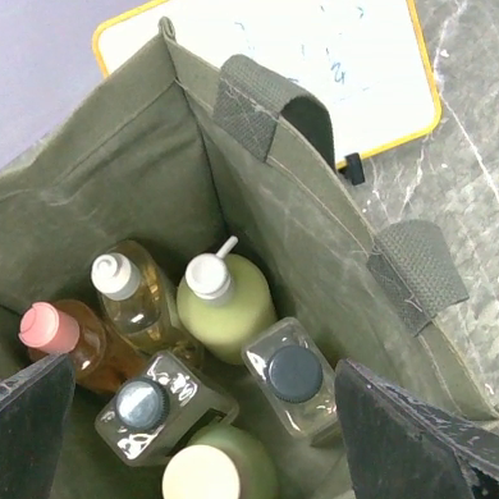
Quick check: fingertips to the yellow-green bottle at (218, 293), along the approach axis, how far? No need to be exact.
157 millimeters
If I wanted my jaws lined up with the pink cap, how far would I slide sideways? No need to be exact.
107 millimeters left
What lateral offset separates the amber bottle at (122, 284) from the gripper's fingertips? No need to be exact.
63 millimeters left
Which way, and how far, should the hand shift sideways to be centered on the yellow-green bottle at (218, 293)? No need to be exact.
5 millimeters right
